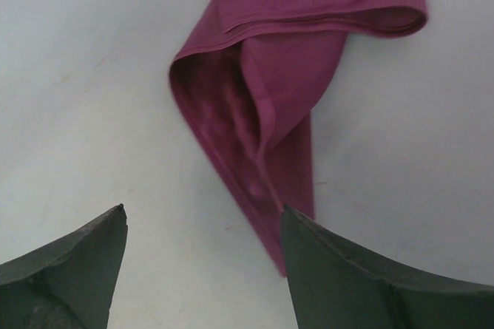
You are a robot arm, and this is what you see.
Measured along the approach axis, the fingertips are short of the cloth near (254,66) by 8.7 cm.
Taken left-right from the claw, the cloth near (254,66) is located 3.0 cm right.
